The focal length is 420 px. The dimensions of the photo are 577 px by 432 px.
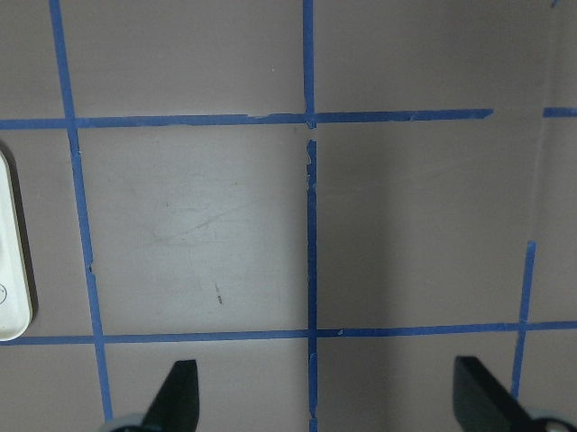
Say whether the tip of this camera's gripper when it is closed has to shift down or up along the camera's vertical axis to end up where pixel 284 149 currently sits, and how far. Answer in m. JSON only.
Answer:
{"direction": "up", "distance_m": 0.127}

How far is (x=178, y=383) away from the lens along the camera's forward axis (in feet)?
0.416

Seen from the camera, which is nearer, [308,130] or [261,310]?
[308,130]

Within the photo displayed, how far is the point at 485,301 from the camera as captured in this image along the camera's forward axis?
1.548ft

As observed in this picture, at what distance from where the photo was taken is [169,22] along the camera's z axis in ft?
1.307

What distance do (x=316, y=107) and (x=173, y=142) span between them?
149mm

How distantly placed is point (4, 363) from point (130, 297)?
171mm

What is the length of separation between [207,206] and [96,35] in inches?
7.68

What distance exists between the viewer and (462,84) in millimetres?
417

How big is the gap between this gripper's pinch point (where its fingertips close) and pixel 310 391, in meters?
0.365

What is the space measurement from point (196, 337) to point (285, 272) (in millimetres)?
127

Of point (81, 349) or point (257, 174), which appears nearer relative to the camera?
point (257, 174)

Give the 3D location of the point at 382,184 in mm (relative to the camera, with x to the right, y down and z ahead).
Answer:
(96, -35, 439)

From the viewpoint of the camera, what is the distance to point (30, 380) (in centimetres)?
48.1

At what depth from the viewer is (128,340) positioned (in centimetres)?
47.3

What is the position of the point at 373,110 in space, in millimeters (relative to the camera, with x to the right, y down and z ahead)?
(83, -109, 421)

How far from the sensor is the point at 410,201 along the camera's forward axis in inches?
17.46

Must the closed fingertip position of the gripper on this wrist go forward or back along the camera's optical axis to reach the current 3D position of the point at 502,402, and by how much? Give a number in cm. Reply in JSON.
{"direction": "back", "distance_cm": 4.6}

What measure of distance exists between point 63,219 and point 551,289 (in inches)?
21.24

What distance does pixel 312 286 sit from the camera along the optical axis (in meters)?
0.463

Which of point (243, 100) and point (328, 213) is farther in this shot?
point (328, 213)

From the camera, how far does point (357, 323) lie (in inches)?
18.68

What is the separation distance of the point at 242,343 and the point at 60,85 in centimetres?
33.0

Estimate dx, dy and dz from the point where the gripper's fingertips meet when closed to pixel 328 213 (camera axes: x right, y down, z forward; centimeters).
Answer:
(2.8, -6.2, 28.5)

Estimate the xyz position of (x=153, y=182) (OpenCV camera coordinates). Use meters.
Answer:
(-0.142, -0.037, 0.433)
